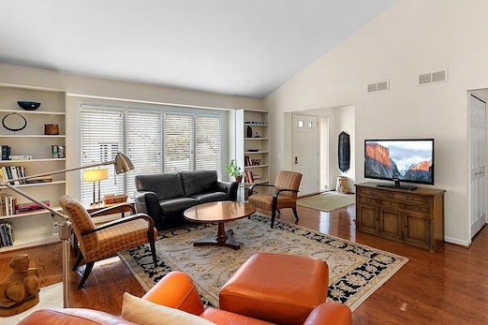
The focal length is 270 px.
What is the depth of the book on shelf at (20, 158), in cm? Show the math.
Edge pixels: (9, 158), (32, 157)
Actual size ≈ 31.8 cm
Size in the image = √((32 − 9)² + (158 − 157)²) = 23 px
Depth = focal length × actual size / size in the image = 270 × 31.8 / 23 = 373.3 cm
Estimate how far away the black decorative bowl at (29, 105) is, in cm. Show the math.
Edge pixels: (16, 102), (40, 104)
Actual size ≈ 34.2 cm
Size in the image = √((40 − 16)² + (104 − 102)²) = 24 px
Depth = focal length × actual size / size in the image = 270 × 34.2 / 24 = 384.8 cm
